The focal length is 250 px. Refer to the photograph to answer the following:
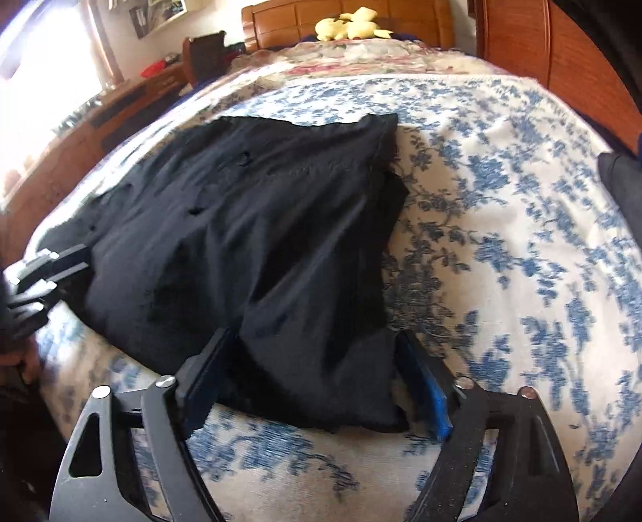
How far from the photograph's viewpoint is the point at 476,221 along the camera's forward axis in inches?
6.48

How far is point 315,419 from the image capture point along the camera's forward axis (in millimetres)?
87

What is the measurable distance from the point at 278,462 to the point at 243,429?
0.077 feet

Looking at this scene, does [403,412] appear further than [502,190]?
No

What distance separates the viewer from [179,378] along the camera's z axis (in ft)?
0.233

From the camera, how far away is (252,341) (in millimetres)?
104

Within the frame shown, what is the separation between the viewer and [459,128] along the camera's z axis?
0.829 ft

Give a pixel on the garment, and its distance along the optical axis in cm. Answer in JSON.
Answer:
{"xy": [261, 225], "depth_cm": 12.4}

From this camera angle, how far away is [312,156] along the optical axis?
17.9 cm

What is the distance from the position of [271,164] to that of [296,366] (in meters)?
0.150

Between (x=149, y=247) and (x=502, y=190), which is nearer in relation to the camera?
(x=149, y=247)

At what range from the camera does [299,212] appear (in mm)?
127

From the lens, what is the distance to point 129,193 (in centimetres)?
24.1

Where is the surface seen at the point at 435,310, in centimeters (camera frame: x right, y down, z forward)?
(6.7, 2.5, 12.4)

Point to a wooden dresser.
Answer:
(100, 121)

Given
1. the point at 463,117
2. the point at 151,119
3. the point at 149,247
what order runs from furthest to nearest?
the point at 151,119
the point at 463,117
the point at 149,247

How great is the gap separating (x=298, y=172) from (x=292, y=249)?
0.064 metres

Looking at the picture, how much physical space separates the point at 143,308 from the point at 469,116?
0.450 m

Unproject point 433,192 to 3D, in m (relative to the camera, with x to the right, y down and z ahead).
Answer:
(0.104, -0.065, 0.191)
